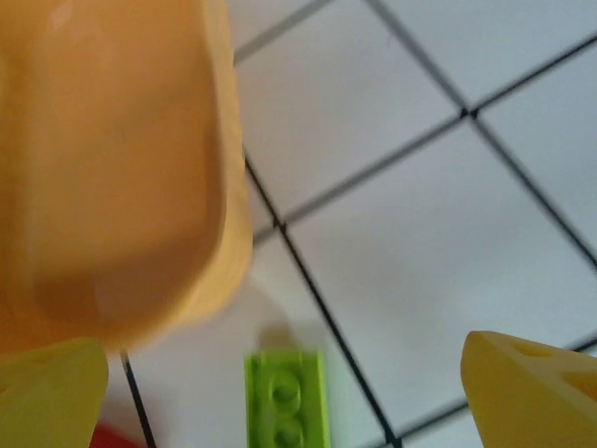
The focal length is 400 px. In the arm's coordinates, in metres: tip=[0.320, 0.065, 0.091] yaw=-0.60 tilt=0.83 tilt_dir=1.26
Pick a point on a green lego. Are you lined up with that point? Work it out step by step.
Green lego: at (283, 397)
Spot straight below the gripper: (341, 349)
Offset right in the picture ≈ -0.022 m
Offset up in the picture ≈ -0.017 m
Picture right, in the arm's axes = (cos(yaw), sin(yaw)) = (cos(-0.60), sin(-0.60)) = (0.825, -0.565)
Picture up, in the arm's axes = (-sin(yaw), cos(yaw)) = (0.565, 0.825)
Move = offset right · picture right + offset up · picture up = -0.022 · (0.825, -0.565) + (-0.017) · (0.565, 0.825) = (-0.028, -0.002) m
New position = tip + move = (0.320, 0.065) + (-0.028, -0.002) = (0.292, 0.063) m
Distance to move = √((-0.028)² + (-0.002)²) = 0.028 m
Lined up (within 0.02 m)? 0.028 ≥ 0.02, so no
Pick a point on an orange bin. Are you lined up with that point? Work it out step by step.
Orange bin: at (91, 145)
Spot straight below the gripper: (341, 349)
Offset right in the picture ≈ -0.137 m
Offset up in the picture ≈ 0.116 m
Picture right, in the arm's axes = (cos(yaw), sin(yaw)) = (cos(-0.60), sin(-0.60)) = (0.825, -0.565)
Picture up, in the arm's axes = (-sin(yaw), cos(yaw)) = (0.565, 0.825)
Move = offset right · picture right + offset up · picture up = -0.137 · (0.825, -0.565) + 0.116 · (0.565, 0.825) = (-0.047, 0.173) m
New position = tip + move = (0.320, 0.065) + (-0.047, 0.173) = (0.273, 0.238) m
Distance to move = √((-0.047)² + 0.173²) = 0.179 m
Lined up (within 0.02 m)? 0.179 ≥ 0.02, so no
